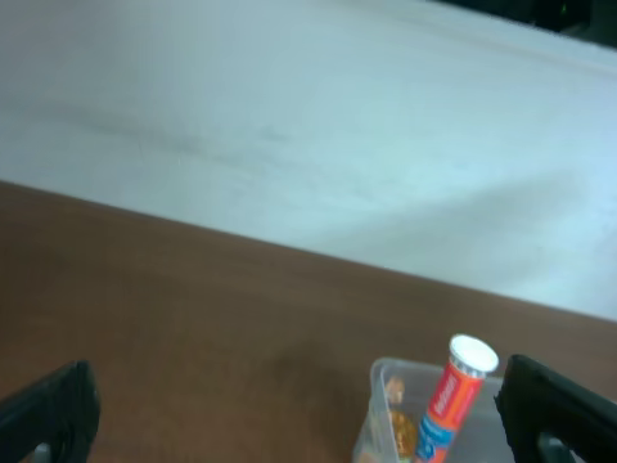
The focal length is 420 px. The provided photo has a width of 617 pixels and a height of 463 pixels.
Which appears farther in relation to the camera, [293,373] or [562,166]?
[562,166]

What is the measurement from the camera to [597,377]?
0.563 metres

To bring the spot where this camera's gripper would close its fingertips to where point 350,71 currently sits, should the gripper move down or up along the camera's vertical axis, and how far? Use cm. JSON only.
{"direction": "up", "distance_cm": 24.8}

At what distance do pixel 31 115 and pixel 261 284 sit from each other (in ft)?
1.369

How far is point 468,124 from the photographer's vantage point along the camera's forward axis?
58.6cm

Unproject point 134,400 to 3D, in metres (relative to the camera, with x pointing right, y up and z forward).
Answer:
(-0.152, -0.147, 0.359)

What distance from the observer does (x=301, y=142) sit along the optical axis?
1.981 ft

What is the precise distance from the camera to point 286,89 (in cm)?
57.2

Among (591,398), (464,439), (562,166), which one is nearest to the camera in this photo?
(591,398)

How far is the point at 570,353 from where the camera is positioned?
602 millimetres

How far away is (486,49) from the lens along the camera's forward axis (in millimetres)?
543

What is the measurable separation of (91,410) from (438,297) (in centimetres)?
61.7

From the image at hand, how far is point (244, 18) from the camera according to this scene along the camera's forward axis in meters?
0.534

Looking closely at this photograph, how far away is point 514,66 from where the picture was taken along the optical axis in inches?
21.70

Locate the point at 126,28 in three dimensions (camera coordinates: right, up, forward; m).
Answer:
(-0.240, 0.267, 0.543)

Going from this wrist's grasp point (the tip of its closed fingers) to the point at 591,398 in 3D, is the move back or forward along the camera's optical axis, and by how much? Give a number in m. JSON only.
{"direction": "back", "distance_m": 0.023}

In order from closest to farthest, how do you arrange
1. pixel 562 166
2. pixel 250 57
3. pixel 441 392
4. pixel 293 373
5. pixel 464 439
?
1. pixel 441 392
2. pixel 464 439
3. pixel 293 373
4. pixel 250 57
5. pixel 562 166

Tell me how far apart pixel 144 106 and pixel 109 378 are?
0.381 metres

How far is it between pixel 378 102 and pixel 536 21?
217mm

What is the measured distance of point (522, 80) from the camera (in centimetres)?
55.8

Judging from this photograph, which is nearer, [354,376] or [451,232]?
[354,376]

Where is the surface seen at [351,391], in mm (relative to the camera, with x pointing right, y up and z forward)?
(45, -166, 433)

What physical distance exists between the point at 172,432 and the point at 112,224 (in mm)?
363

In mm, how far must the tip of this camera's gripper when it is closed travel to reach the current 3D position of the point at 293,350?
385

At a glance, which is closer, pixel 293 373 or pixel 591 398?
pixel 591 398

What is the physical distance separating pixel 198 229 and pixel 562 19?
0.575m

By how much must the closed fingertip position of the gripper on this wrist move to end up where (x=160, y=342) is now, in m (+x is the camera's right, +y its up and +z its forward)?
(-0.151, -0.081, 0.332)
